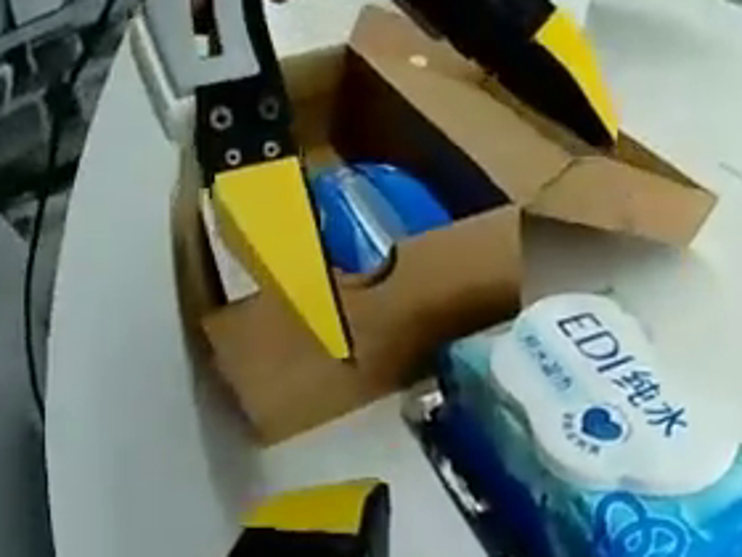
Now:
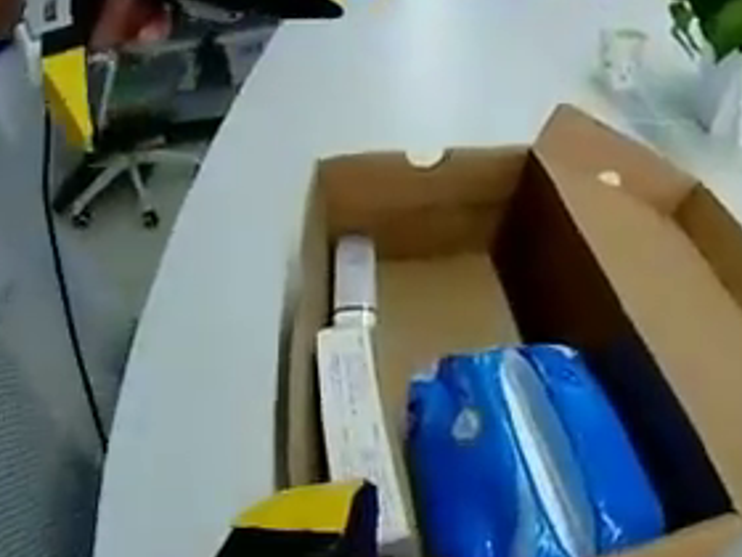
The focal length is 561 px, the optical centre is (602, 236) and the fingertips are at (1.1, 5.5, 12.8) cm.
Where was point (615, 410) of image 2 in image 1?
[429, 191]
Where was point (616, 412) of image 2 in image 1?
[430, 190]
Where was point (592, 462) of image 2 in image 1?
[410, 213]
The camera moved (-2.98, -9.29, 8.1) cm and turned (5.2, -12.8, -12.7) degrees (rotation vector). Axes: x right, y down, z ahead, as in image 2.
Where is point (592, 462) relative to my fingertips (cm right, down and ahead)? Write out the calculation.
In image 1: (410, 213)
Lens distortion: small
With the camera's turn undone = (410, 213) rotated by (-5.2, 12.8, 12.7) degrees = (545, 237)
Disparity in y = 237 − 462 = -225 px
Pixels from centre = 237 − 236 = 1 px
Depth = (focal length × move down − pixels from centre × move ahead) / disparity = (561 × (-9.29) − 1 × 8.1) / (-225) = (-5211.69 − 8.1) / (-225) = -5219.79 / (-225) = 23.2 cm
Right of the camera ≈ -0.5 cm
Down from the camera ≈ 9.9 cm
Offset = (right, down, depth) − fingertips = (-0.5, 9.9, 23.2) − (1.1, 5.5, 12.8) = (-1.6, 4.4, 10.4) cm
If I closed now, would that point be between the fingertips? no
